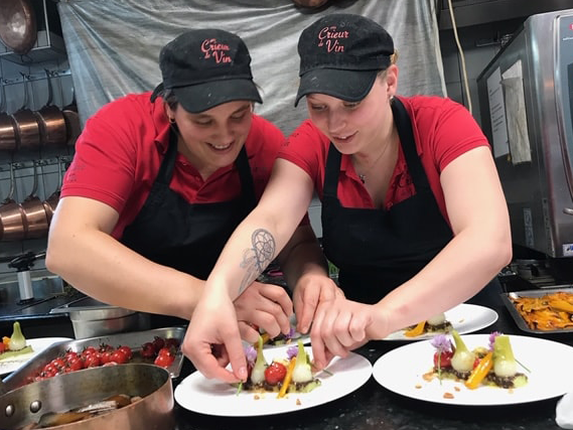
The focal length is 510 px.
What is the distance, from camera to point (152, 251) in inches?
61.0

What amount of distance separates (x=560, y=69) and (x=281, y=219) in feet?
4.18

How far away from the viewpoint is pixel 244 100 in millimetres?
1193

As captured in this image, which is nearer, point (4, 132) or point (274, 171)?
point (274, 171)

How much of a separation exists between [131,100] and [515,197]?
1719mm

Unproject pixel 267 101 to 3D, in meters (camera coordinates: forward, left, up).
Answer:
(2.73, 0.10, 0.61)

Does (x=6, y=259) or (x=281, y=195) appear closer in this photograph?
(x=281, y=195)

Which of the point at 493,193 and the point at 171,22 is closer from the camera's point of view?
the point at 493,193

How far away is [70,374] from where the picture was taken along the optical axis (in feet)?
2.78

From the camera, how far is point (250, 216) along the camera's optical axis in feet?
4.15

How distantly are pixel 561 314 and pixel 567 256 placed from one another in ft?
2.27

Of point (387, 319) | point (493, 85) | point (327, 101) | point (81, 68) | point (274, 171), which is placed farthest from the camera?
point (81, 68)

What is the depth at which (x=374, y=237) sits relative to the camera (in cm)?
147

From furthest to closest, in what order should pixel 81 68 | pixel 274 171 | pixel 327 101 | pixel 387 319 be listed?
pixel 81 68 → pixel 274 171 → pixel 327 101 → pixel 387 319

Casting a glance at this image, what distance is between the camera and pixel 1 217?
313 cm

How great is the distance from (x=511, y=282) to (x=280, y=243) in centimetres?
129

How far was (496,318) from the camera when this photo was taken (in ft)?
4.10

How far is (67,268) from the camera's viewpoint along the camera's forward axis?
1.19 metres

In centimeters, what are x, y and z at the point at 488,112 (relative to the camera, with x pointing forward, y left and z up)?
(260, -105, 53)

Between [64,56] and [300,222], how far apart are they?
2.57 metres

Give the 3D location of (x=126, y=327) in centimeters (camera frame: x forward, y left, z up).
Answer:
(151, 47, -33)

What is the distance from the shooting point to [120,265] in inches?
45.3

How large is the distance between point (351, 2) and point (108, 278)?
2.07 metres
